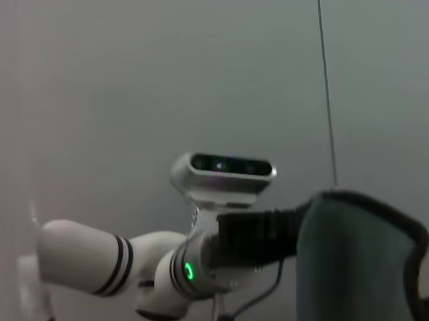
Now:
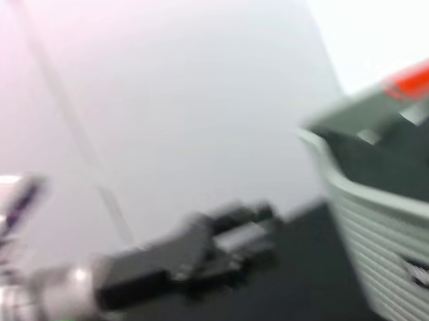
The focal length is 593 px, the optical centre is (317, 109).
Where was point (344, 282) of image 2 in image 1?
out of view
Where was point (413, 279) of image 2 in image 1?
out of view
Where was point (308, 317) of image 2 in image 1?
out of view
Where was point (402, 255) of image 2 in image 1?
out of view
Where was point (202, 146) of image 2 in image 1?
[428, 202]
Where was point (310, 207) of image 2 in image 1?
out of view
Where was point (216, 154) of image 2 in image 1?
out of view
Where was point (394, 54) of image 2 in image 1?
out of view
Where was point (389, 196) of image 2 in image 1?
out of view
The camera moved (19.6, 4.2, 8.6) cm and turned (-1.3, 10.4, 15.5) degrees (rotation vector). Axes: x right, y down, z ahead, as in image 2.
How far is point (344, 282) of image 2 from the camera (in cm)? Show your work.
In image 1: out of view, so can't triangulate
Depth ~ 66.0 cm
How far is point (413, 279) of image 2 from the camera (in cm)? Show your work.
In image 1: out of view, so can't triangulate
Depth ~ 37.9 cm
